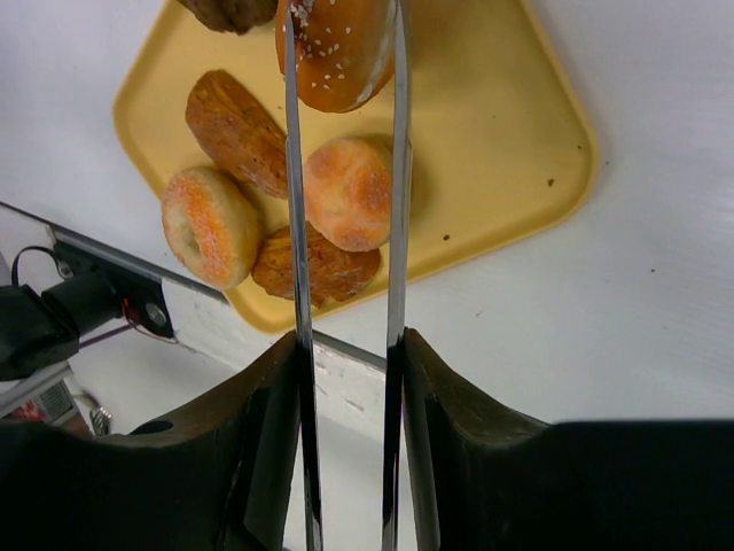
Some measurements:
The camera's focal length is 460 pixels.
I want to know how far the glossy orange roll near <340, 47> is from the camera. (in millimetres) Maybe 154 millimetres.
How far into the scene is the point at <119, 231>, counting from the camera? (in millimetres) Depth: 460 millimetres.
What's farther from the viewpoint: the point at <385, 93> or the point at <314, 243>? The point at <314, 243> sits farther back.
